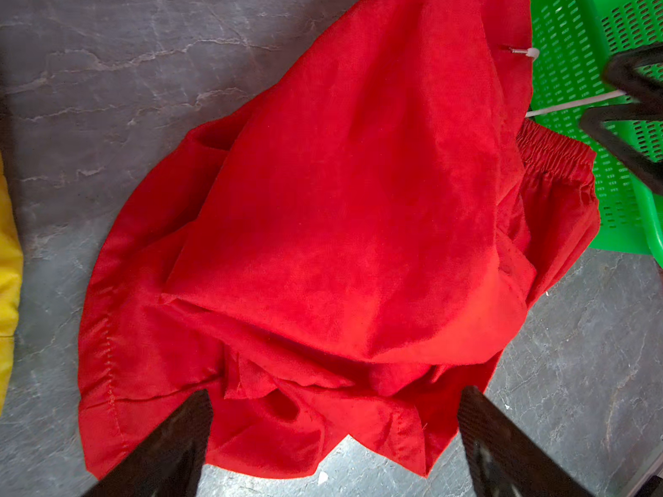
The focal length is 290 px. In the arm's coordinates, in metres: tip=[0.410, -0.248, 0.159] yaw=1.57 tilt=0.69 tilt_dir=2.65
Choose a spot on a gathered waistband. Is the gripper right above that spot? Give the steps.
Gathered waistband: pixel (556, 147)
Where the gripper would land: (279, 348)
Error right in the image: about 0.255 m
Error up in the image: about 0.154 m
Image right, in the arm's axes = (cos(yaw), sin(yaw)) = (cos(1.57), sin(1.57)) = (0.001, 1.000)
Image up, in the arm's axes = (-sin(yaw), cos(yaw)) = (-1.000, 0.001)
Move = error right * image right + error up * image up = 0.255 * (0.001, 1.000) + 0.154 * (-1.000, 0.001) = (-0.154, 0.255) m
Target = tip + move = (0.410, -0.248) + (-0.154, 0.255) = (0.256, 0.007) m
Length of the move = sqrt((-0.154)^2 + 0.255^2) = 0.298 m
Lined up (within 0.02 m)? 0.298 >= 0.02, so no
